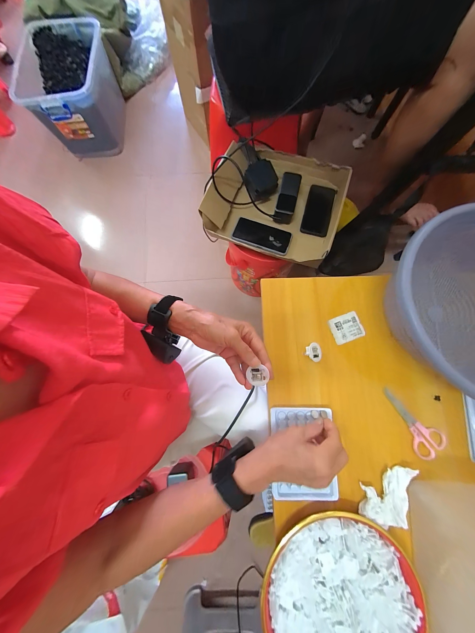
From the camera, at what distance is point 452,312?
37.3 centimetres

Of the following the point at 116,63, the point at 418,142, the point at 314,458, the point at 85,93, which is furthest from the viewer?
the point at 116,63

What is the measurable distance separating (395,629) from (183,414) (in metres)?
0.40

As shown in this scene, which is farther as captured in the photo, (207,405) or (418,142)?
(418,142)

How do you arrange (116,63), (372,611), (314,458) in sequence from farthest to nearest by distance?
1. (116,63)
2. (372,611)
3. (314,458)

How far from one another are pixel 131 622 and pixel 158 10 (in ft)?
7.50

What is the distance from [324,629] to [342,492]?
15.3cm

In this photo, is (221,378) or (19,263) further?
(221,378)

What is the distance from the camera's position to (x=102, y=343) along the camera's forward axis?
0.22m

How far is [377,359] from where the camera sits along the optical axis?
38.9cm

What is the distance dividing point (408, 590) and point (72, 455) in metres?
0.47

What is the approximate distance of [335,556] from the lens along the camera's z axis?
0.29m

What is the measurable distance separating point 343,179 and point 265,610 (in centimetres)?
89.3

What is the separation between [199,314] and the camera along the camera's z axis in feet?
0.91

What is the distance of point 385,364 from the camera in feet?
1.26

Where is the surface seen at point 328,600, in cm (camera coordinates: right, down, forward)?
(12.5, 39.2, 27.5)

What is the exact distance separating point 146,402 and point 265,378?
0.552 feet

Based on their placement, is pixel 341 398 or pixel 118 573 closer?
pixel 118 573

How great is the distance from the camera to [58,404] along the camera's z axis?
154 mm

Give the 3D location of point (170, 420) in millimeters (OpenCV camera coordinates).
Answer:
(-103, 162, 309)

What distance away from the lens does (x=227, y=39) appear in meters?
0.42

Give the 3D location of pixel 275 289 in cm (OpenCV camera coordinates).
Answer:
(7.4, -5.2, 39.0)

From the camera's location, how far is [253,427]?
1.166 ft
